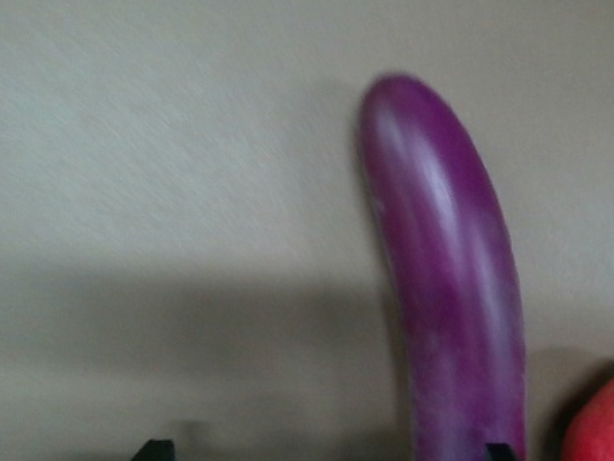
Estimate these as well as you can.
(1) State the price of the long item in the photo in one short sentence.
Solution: I can't tell its price from the photo.
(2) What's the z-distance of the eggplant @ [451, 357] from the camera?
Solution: Judging by eye, the eggplant @ [451, 357] is 16.2 centimeters from the camera.
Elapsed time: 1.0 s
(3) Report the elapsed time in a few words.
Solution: 1.0 s
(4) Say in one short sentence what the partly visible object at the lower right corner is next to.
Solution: The red object is next to the purple eggplant.
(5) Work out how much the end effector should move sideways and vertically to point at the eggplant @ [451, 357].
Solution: Pointing the fingers straight at the eggplant @ [451, 357] calls for a shift of 3.8 centimeters to the right and 3.0 centimeters up.
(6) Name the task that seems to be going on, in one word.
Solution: Grasping
